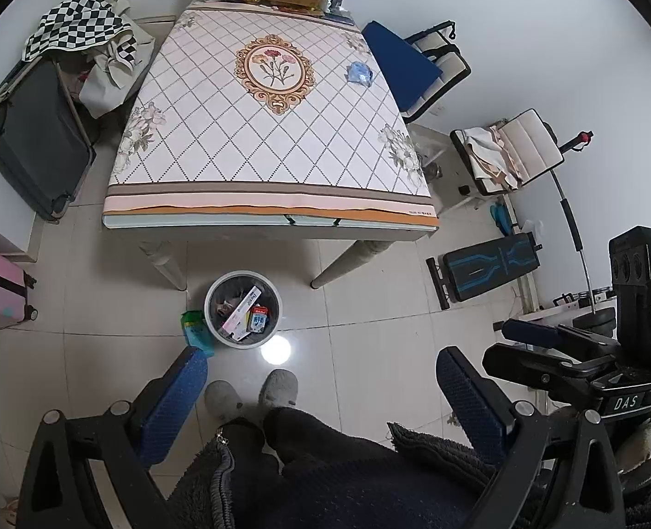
Find the distance between the blue wrapper @ (359, 73) and the camera. Write "missing" for anything that's not in the picture. Roughly 67cm.
Looking at this photo, what's the depth of point (98, 373)? 76cm or so.
Give a pixel on the table, and its distance along the optical axis in cm. Write "missing" for anything that's not in the picture. (267, 137), 51cm
Which of point (407, 313) and point (251, 59) is the camera farther from? The more distant is point (407, 313).
Can the camera see the bin right now? yep
